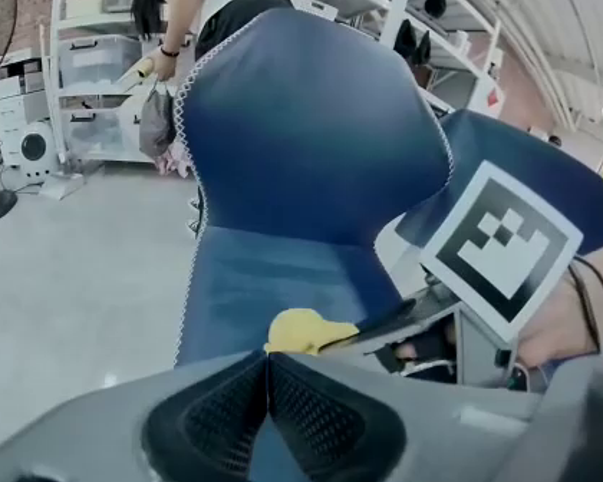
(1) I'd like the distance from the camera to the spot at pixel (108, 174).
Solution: 112.8 cm
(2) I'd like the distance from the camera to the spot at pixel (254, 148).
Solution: 30.3 cm
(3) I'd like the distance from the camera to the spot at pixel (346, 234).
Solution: 45.7 cm
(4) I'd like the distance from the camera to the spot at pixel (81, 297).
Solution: 52.2 cm
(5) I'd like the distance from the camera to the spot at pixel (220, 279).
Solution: 29.7 cm
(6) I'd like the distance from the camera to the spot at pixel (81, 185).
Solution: 94.3 cm
